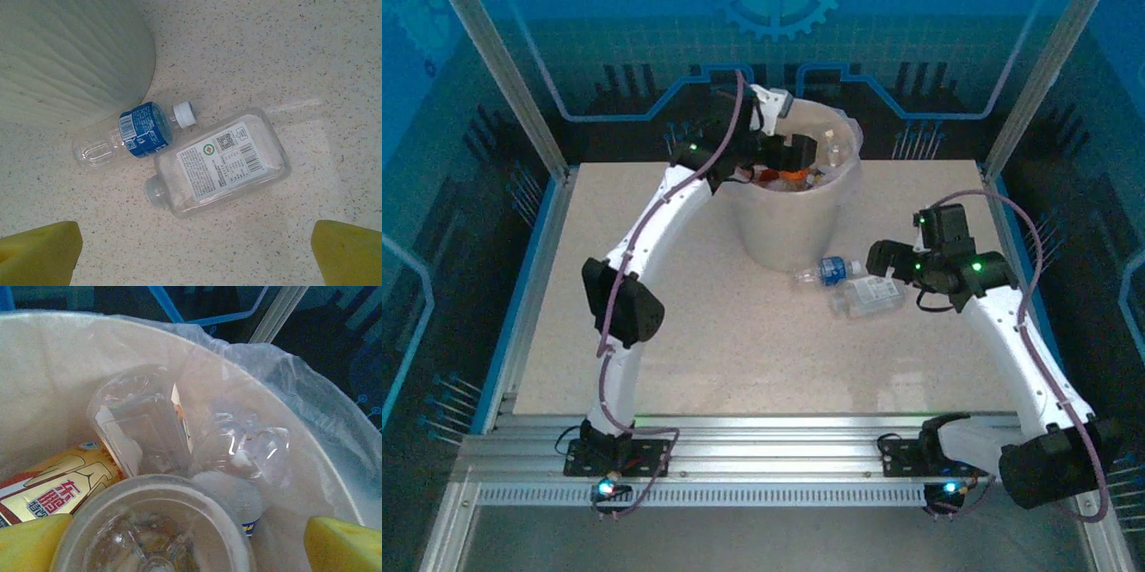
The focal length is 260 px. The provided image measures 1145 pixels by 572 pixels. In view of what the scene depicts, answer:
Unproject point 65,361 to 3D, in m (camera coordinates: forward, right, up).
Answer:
(0.178, -0.088, 0.047)

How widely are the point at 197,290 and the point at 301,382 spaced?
1.055 ft

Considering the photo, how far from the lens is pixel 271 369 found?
0.569ft

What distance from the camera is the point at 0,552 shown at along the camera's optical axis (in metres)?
0.064

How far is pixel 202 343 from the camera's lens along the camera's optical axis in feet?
0.594

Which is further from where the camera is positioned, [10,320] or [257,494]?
[257,494]

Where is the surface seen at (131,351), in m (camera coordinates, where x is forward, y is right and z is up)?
(0.186, -0.043, 0.056)

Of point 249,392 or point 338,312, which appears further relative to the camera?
point 338,312

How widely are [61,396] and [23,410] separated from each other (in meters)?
0.028

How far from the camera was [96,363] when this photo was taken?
18.9cm

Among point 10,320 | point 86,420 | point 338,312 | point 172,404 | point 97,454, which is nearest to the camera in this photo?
point 10,320

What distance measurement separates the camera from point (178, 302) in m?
0.411

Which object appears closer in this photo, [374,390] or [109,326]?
[109,326]

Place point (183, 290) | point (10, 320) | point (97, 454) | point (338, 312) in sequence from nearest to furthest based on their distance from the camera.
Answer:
point (10, 320) < point (97, 454) < point (183, 290) < point (338, 312)

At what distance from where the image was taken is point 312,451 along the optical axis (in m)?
0.163

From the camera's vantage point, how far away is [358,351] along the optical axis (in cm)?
53.7

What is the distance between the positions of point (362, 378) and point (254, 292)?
0.958ft

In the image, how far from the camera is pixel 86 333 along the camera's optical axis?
169 mm

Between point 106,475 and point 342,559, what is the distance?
0.559ft

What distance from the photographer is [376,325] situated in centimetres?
49.9

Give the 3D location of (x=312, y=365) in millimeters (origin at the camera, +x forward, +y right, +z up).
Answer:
(619, 290, 150)

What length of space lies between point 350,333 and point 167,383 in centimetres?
50.7

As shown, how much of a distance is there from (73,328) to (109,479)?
11.2 centimetres
